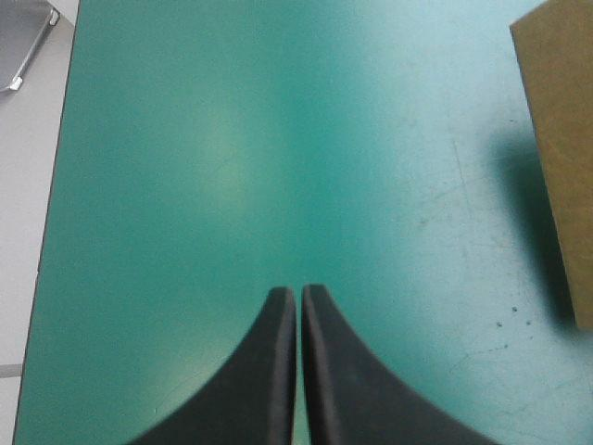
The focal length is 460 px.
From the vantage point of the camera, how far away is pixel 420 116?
1.159 feet

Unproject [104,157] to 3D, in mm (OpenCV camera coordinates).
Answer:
(-171, -39, 417)

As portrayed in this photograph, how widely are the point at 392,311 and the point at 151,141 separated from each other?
25.3 cm

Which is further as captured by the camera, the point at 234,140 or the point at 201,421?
the point at 234,140

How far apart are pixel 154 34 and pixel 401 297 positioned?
1.120 ft

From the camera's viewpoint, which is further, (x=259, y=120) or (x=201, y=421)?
(x=259, y=120)

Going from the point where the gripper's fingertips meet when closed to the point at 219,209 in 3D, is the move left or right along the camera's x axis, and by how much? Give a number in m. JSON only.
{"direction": "left", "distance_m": 0.061}

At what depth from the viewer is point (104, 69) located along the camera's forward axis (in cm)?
45.5

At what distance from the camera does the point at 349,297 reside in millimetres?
322

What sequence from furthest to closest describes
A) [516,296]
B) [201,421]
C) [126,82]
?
[126,82] > [516,296] > [201,421]

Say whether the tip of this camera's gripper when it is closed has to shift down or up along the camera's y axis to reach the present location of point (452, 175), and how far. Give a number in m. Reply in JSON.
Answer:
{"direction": "up", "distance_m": 0.049}

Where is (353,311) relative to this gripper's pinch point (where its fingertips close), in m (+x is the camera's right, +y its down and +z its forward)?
(0.040, 0.046, 0.197)

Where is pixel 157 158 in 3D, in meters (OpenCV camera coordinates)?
(-0.118, -0.037, 0.404)

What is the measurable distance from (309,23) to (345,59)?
0.054 metres

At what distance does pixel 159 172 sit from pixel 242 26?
6.22 inches

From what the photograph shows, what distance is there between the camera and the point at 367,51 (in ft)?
1.264

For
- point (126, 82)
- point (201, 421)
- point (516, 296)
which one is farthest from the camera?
point (126, 82)

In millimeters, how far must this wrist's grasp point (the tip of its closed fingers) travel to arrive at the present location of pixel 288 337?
29

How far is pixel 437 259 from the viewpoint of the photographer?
1.033ft

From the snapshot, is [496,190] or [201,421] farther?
[496,190]

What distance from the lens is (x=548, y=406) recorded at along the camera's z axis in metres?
0.270

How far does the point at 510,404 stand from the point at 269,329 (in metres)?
0.247

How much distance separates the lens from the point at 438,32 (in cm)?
37.3

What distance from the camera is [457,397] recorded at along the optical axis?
0.285m

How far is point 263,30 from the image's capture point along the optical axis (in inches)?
16.61

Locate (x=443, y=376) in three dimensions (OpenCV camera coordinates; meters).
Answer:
(0.094, 0.111, 0.290)

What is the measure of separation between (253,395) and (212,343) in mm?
281
